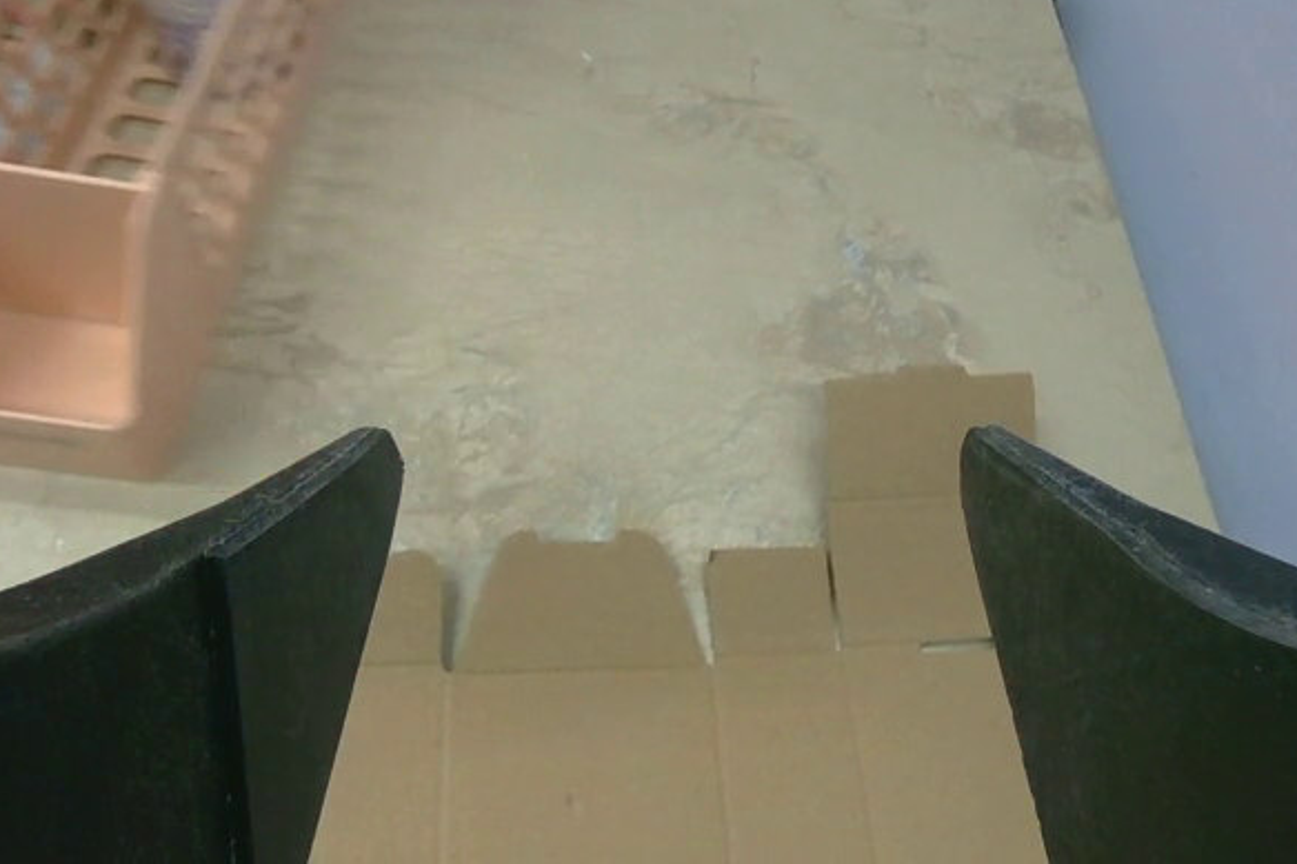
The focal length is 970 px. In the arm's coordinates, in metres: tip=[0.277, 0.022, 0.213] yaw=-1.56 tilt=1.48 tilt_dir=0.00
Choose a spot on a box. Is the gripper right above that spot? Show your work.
Box: pixel (600, 747)
Spot straight below the gripper: (579, 735)
Error right in the picture ≈ 0.008 m
Error up in the picture ≈ -0.003 m
Picture right, in the arm's axes = (cos(yaw), sin(yaw)) = (cos(-1.56), sin(-1.56)) = (0.011, -1.000)
Picture up, in the arm's axes = (-sin(yaw), cos(yaw)) = (1.000, 0.011)
Move = error right * picture right + error up * picture up = 0.008 * (0.011, -1.000) + (-0.003) * (1.000, 0.011) = (-0.003, -0.008) m
Target = tip + move = (0.277, 0.022) + (-0.003, -0.008) = (0.274, 0.014) m
Distance to move = sqrt((-0.003)^2 + (-0.008)^2) = 0.009 m
Lined up (within 0.02 m)? 0.009 < 0.02, so yes
